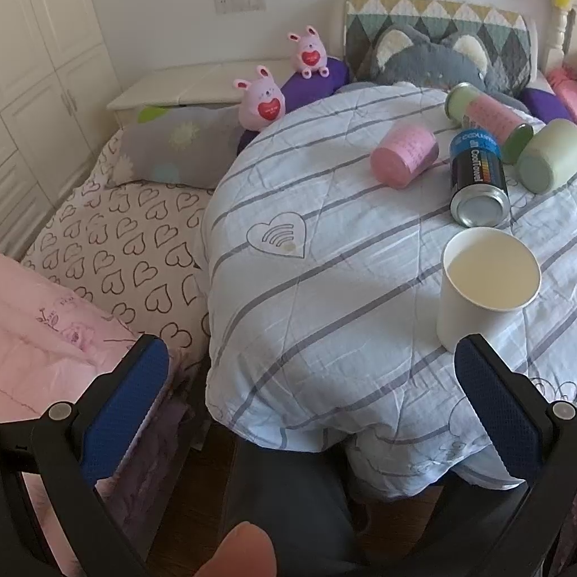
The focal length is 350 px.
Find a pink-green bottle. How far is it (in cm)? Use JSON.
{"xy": [488, 112], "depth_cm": 40.6}
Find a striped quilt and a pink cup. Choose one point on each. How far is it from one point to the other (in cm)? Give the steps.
Striped quilt: pixel (345, 261), depth ≈ 33.1 cm
Pink cup: pixel (404, 154), depth ≈ 36.5 cm
Offset in the image plane ≈ 13.5 cm
Depth offset = 36.5 − 33.1 = 3.4 cm
Straight-line distance = √(offset in the image plane² + depth offset²) = √(13.5² + 3.4²) = 13.9 cm
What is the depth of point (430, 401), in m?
0.237
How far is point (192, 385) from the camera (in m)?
0.726
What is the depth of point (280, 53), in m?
1.420
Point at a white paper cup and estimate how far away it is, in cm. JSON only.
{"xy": [485, 290], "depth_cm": 20.6}
